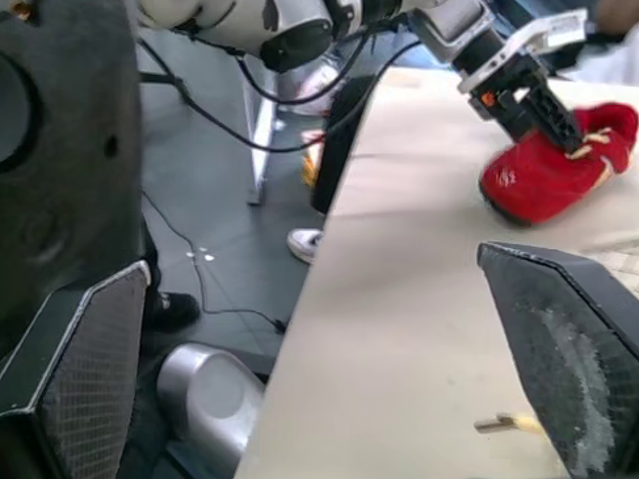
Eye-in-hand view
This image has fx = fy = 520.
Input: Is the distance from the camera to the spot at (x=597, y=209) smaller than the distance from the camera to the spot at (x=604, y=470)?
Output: No
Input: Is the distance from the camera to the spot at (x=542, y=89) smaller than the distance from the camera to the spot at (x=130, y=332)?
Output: No
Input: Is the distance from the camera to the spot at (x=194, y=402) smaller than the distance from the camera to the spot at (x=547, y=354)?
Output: No
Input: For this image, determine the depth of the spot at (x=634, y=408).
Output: Approx. 64mm
